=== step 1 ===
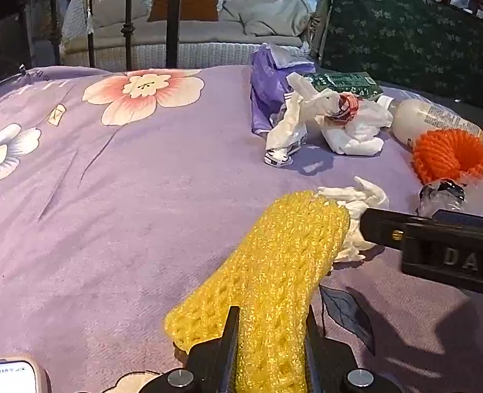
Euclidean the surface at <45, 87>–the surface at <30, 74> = 2.7 inches
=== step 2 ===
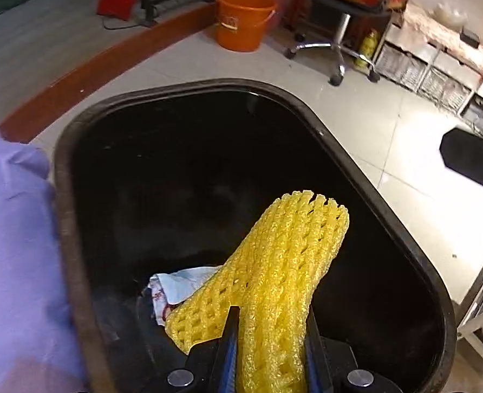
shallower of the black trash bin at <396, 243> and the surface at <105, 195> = the black trash bin at <396, 243>
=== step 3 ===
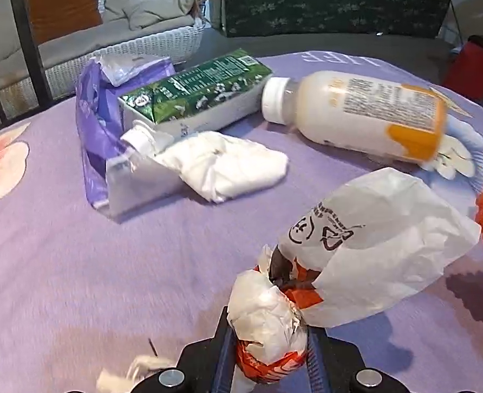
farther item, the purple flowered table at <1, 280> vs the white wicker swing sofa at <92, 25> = the white wicker swing sofa
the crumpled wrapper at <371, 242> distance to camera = 3.3 inches
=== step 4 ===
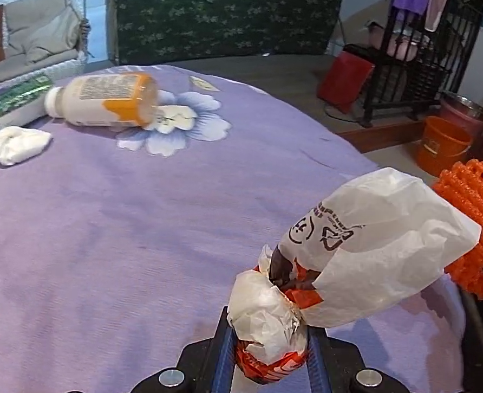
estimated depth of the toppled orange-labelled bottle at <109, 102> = 12.4 inches
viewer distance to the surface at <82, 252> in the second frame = 6.4 inches
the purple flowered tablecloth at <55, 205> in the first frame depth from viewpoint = 9.5 inches
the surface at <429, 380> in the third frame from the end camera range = 5.2 inches
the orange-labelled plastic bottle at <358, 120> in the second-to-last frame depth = 8.6 inches
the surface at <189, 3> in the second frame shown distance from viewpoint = 60.2 inches
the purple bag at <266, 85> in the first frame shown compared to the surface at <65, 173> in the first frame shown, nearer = the surface at <65, 173> in the first frame shown
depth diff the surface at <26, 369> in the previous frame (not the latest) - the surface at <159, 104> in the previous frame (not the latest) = -3.2 inches
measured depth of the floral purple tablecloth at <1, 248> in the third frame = 7.7 inches
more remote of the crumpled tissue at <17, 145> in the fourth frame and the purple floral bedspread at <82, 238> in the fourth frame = the crumpled tissue
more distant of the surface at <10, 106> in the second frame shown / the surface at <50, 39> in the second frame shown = the surface at <50, 39> in the second frame shown
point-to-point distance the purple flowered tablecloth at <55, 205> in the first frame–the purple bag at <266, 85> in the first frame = 9.5 inches
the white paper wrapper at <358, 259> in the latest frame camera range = 3.3 inches
